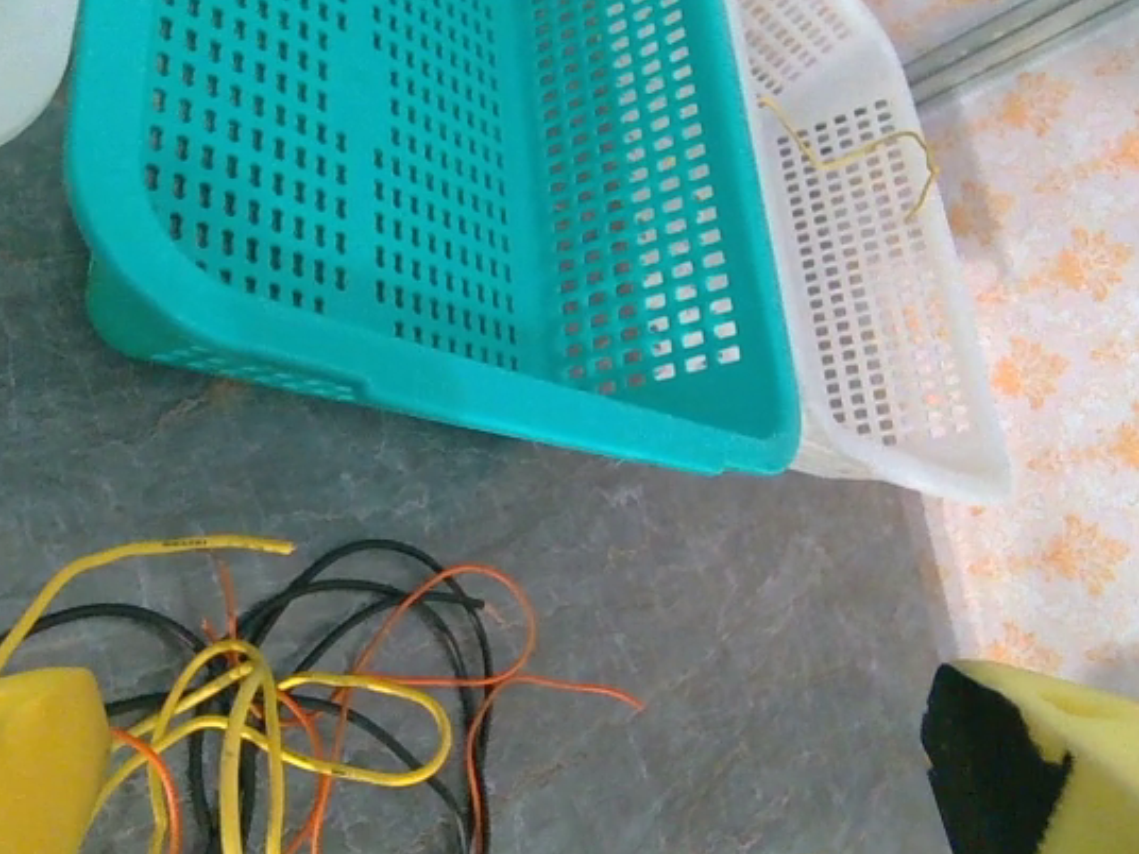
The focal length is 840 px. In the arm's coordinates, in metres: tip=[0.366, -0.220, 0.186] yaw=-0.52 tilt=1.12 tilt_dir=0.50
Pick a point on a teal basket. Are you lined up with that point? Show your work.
Teal basket: at (413, 156)
Where the gripper would land if it went straight down: (11, 742)
Offset right in the image ≈ 0.105 m
Offset up in the image ≈ 0.235 m
Image right, in the arm's axes = (cos(yaw), sin(yaw)) = (cos(-0.52), sin(-0.52)) = (0.868, -0.497)
Image up, in the arm's axes = (-sin(yaw), cos(yaw)) = (0.497, 0.868)
Move = offset right * image right + offset up * image up = 0.105 * (0.868, -0.497) + 0.235 * (0.497, 0.868) = (0.208, 0.152) m
Target = tip + move = (0.366, -0.220) + (0.208, 0.152) = (0.574, -0.068) m
Distance to move = sqrt(0.208^2 + 0.152^2) = 0.258 m
Lined up (within 0.02 m)? 0.258 >= 0.02, so no
